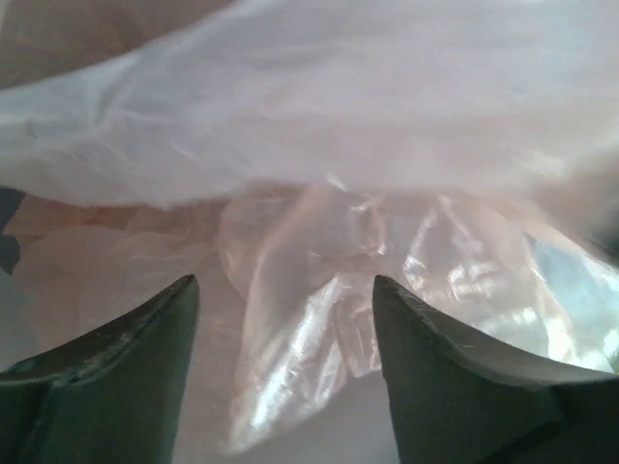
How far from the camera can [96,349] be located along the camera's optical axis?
8.0cm

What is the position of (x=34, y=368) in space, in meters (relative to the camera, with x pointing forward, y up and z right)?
(0.067, -0.023, -0.046)

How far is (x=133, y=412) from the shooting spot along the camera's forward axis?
0.085 metres

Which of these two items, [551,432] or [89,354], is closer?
[551,432]

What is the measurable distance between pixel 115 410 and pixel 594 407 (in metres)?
0.075

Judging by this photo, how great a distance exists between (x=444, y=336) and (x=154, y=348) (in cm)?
6.7

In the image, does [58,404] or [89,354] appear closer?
[58,404]

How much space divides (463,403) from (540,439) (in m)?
0.018

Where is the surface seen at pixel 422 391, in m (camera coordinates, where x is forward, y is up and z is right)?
(0.095, -0.036, 0.025)

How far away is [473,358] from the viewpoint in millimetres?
77

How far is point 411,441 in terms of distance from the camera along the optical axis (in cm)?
10.4

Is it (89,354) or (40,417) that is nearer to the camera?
(40,417)

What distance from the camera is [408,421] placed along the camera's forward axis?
10.6cm

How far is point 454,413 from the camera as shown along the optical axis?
0.077 metres

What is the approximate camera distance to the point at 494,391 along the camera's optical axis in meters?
0.062

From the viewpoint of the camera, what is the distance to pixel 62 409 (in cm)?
5.8

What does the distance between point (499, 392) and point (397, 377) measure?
6.0 centimetres

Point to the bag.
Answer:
(312, 271)
